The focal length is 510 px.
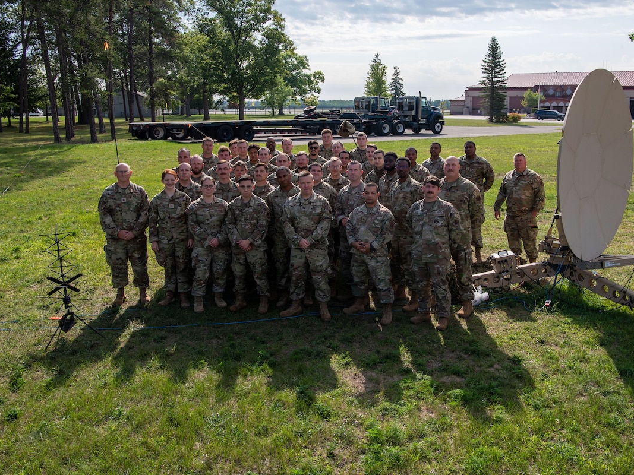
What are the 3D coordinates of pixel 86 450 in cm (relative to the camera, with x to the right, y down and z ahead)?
(-199, 185, 450)

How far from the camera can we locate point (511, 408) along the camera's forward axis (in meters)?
4.84

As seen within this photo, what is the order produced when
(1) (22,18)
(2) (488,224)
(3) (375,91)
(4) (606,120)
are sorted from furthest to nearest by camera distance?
(3) (375,91) > (1) (22,18) > (2) (488,224) > (4) (606,120)

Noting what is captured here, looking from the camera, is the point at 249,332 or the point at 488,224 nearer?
the point at 249,332

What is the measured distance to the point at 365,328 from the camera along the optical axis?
6818 mm

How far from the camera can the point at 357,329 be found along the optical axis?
6801 millimetres

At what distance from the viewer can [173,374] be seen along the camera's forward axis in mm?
5721

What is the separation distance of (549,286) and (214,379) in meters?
5.13

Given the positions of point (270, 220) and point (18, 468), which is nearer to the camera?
point (18, 468)

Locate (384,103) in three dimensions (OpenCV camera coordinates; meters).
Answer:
(4.75, -9.47, 36.24)

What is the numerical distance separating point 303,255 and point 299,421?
2768 mm

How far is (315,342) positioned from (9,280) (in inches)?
229

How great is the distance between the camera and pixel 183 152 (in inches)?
339

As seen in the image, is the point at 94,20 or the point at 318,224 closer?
the point at 318,224

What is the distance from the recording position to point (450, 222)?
6.50 metres

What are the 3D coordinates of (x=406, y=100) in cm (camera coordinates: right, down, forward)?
(638, -973, 3638)

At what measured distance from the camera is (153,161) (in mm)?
22198

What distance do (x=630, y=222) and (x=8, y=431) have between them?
12316 millimetres

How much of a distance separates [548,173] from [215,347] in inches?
642

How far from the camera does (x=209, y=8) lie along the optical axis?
53.8m

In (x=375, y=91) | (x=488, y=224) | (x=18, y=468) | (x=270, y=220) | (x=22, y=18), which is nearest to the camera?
(x=18, y=468)

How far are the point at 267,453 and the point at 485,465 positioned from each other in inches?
71.2

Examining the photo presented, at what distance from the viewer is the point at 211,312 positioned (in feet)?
24.6
